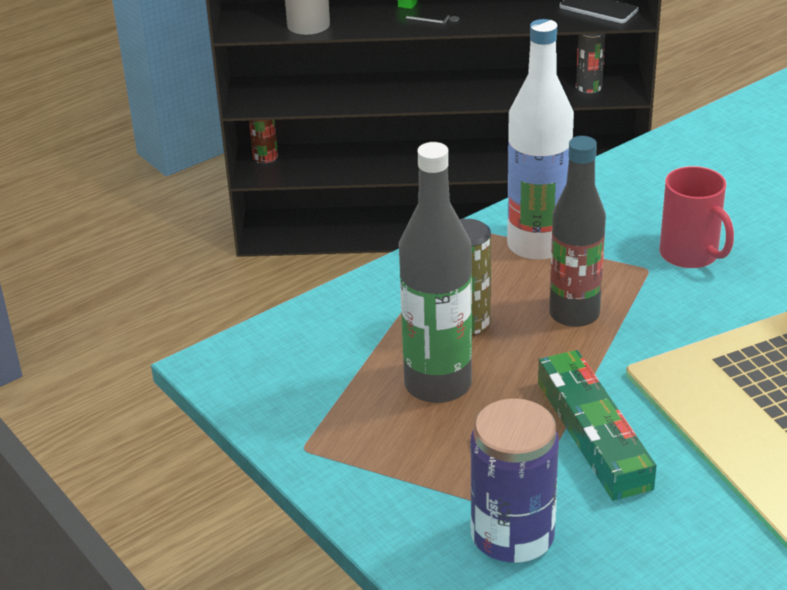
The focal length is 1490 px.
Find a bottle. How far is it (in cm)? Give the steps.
Location: (578, 241)
Endpoints: (551, 229), (604, 232)
Apparent size = √((604 − 551)² + (232 − 229)²) = 53 px
Physical size ≈ 5.8 cm
Depth = focal length × physical size / apparent size = 1490 × 5.8 / 53 = 163.1 cm
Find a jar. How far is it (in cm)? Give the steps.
Location: (513, 480)
Endpoints: (514, 399), (514, 561)
Apparent size = 561 − 399 = 162 px
Physical size ≈ 16.1 cm
Depth = focal length × physical size / apparent size = 1490 × 16.1 / 162 = 148.1 cm
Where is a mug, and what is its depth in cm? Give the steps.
Location: (694, 217)
Endpoints: (696, 167), (696, 267)
Apparent size = 267 − 167 = 100 px
Physical size ≈ 12.3 cm
Depth = focal length × physical size / apparent size = 1490 × 12.3 / 100 = 183.3 cm
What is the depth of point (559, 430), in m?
1.595
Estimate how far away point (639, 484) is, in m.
1.505
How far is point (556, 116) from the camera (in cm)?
173.5
